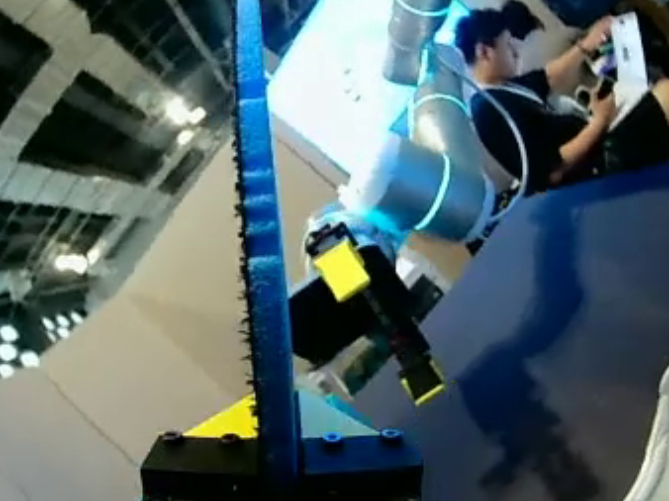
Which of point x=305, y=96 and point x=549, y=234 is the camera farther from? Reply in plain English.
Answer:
My answer is point x=305, y=96.
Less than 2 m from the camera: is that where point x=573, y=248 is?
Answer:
Yep
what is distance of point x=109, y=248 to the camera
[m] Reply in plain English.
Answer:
Roughly 6.91 m from the viewpoint.
